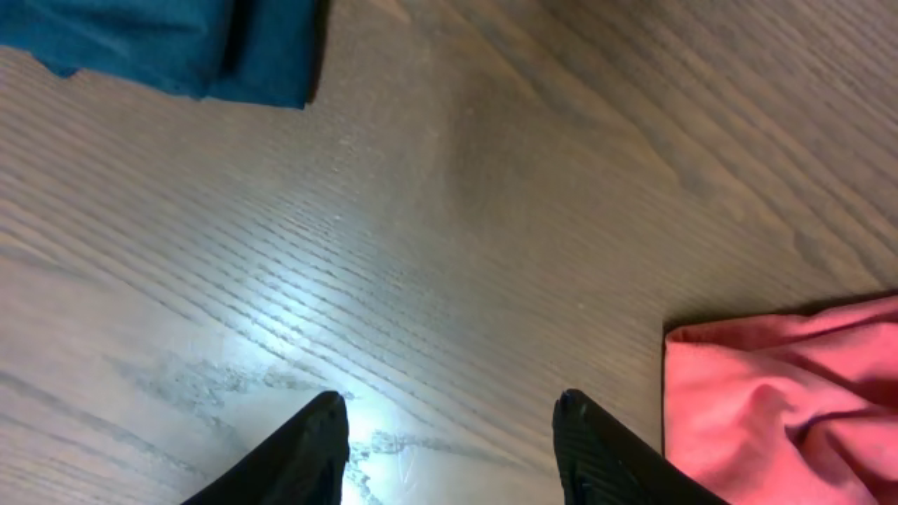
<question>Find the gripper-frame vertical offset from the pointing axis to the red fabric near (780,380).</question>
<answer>3.9 in down.</answer>
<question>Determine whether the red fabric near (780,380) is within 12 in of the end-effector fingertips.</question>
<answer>Yes.</answer>
